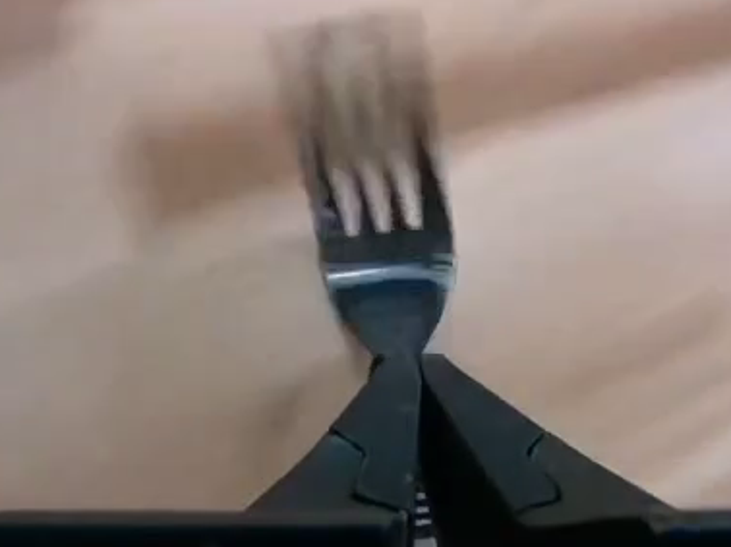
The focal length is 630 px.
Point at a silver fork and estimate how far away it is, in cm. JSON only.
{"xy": [362, 107], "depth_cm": 12.1}
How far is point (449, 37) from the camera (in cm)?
12.7
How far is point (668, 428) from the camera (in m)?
0.138
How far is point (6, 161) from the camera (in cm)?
10.3
